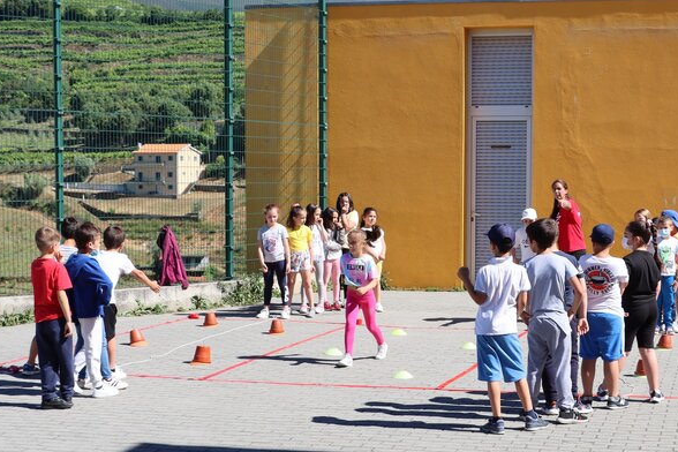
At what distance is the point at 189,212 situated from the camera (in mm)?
19776

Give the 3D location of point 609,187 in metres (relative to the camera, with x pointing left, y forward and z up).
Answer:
(-4.81, 20.82, 0.69)

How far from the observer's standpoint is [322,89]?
21904 millimetres

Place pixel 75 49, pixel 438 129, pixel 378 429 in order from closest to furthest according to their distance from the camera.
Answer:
pixel 378 429
pixel 75 49
pixel 438 129

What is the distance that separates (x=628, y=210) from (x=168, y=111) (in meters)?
8.17

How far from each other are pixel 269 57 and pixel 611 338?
43.1 feet

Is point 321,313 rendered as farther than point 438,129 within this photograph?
No

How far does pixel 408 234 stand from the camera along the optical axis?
21.8m

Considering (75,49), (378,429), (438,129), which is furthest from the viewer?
(438,129)

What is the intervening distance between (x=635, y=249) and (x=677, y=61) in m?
10.8

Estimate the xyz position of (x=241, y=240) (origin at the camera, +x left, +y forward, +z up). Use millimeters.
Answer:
(1662, 20467, -250)

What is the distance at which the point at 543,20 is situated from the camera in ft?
69.4

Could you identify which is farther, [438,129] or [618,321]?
[438,129]

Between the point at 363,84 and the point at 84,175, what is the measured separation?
5.97m

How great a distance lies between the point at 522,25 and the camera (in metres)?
21.3

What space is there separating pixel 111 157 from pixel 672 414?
10.8 meters

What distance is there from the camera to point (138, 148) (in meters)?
18.7

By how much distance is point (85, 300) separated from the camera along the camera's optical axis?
432 inches

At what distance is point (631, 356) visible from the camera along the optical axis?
13.8 metres

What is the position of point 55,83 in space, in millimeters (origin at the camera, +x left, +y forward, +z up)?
(4001, 17235, 2012)

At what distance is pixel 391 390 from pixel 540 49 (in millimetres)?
11009

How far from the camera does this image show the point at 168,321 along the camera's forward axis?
1723cm

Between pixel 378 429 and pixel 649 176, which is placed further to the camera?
pixel 649 176
